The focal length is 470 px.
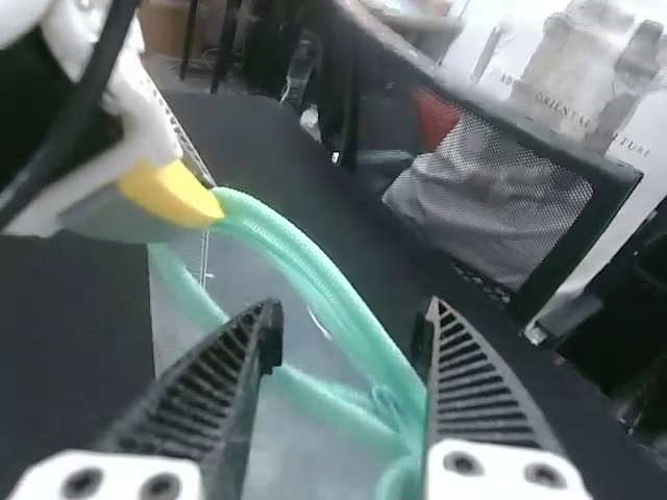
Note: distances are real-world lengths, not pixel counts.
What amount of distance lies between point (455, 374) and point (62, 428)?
0.280 metres

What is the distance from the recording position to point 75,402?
0.301m

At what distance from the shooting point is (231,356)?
0.103 m

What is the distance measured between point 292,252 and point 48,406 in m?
0.239

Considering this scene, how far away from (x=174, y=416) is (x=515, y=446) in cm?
6.0

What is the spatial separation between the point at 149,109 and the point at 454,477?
0.094 m

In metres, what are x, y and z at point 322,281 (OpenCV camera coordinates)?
(-0.001, 0.011, 0.142)

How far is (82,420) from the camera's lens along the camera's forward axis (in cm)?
29.4

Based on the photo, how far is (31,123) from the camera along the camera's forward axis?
0.326 feet

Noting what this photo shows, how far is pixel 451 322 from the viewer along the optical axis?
11.2 cm

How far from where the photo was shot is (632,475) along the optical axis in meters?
0.388

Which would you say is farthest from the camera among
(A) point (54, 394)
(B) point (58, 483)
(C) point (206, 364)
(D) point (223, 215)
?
(A) point (54, 394)

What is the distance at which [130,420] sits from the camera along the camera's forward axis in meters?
0.085

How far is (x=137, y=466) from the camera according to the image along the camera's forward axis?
0.073 m

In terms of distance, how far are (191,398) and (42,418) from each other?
0.844ft

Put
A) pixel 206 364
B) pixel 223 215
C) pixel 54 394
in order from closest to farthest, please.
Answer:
pixel 206 364 → pixel 223 215 → pixel 54 394

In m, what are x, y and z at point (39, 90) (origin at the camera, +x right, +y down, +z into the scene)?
(-0.058, -0.031, 0.096)

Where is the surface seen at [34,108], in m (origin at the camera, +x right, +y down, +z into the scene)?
(-0.060, -0.028, 0.098)

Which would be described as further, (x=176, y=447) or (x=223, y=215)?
(x=223, y=215)

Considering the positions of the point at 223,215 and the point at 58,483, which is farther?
the point at 223,215

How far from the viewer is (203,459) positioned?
0.079 meters

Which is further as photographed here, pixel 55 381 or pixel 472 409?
pixel 55 381
